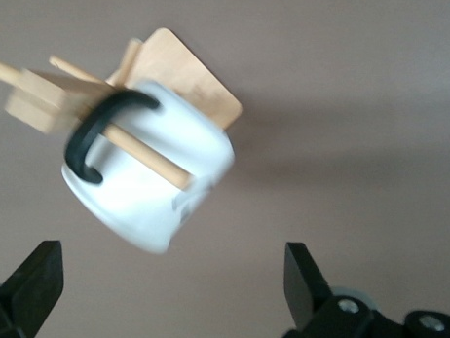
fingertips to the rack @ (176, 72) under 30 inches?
yes

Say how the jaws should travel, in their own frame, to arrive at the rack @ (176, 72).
left 0.8 inches; up 3.8 inches; forward 14.4 inches

